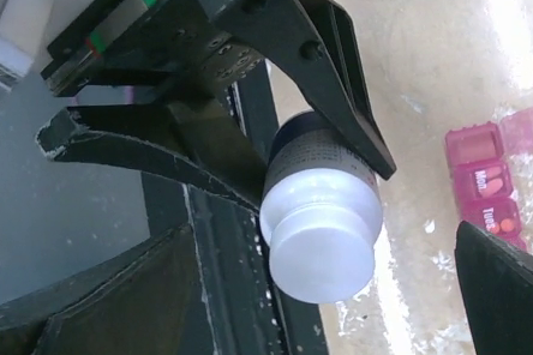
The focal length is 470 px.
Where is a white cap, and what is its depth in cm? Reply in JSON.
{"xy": [323, 256], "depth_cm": 17.0}
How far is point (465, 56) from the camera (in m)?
0.376
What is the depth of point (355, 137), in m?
0.195
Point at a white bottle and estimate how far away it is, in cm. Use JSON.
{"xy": [321, 210], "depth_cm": 17.0}
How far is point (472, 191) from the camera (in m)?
0.345
